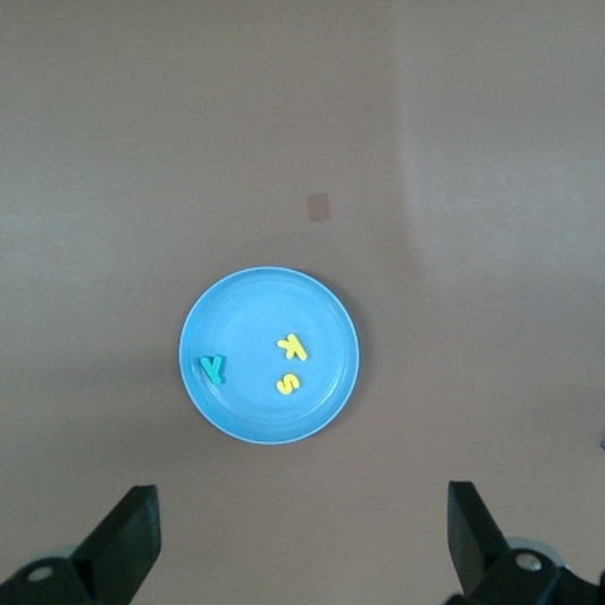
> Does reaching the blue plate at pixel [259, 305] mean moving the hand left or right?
left
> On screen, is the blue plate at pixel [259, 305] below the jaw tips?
No
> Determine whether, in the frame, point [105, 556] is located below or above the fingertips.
Below
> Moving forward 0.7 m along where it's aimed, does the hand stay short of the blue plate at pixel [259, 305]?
No
